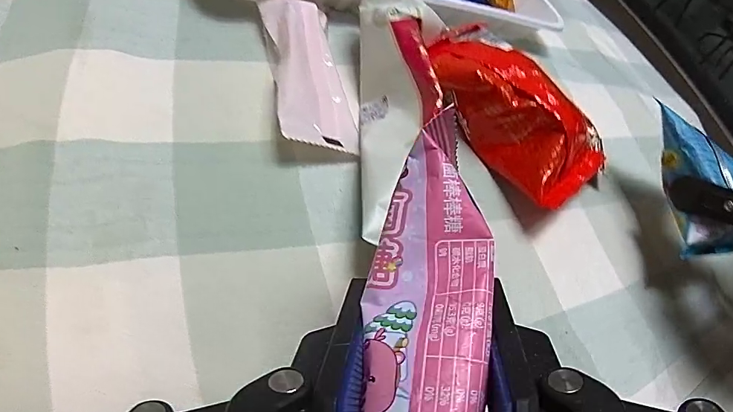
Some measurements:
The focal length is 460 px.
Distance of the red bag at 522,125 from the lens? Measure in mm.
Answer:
234 mm
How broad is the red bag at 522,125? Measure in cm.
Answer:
5.9 cm
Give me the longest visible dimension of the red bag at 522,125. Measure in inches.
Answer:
4.5 in
